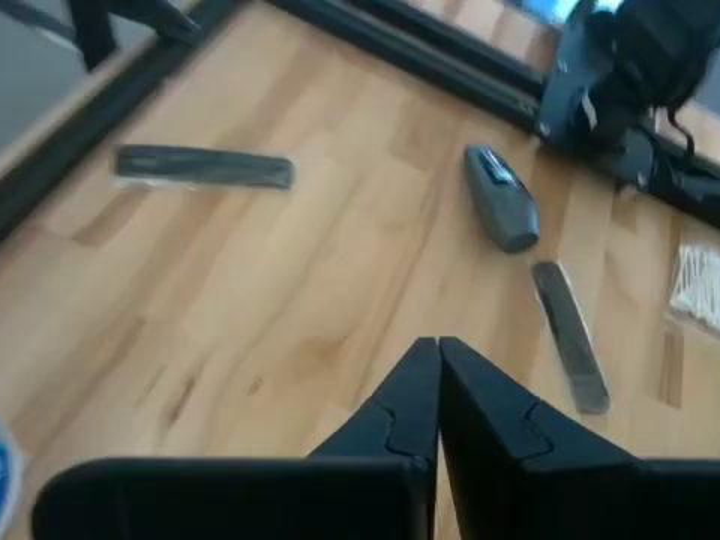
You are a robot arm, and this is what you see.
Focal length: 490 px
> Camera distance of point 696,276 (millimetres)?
Roughly 423 mm.
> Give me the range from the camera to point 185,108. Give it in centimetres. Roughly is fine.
40 cm, roughly.
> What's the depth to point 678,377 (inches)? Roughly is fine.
It's 15 in away.
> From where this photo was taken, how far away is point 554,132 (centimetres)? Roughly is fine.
It's 45 cm away.
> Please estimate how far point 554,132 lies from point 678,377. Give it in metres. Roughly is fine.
Somewhere around 0.24 m.
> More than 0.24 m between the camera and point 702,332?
yes
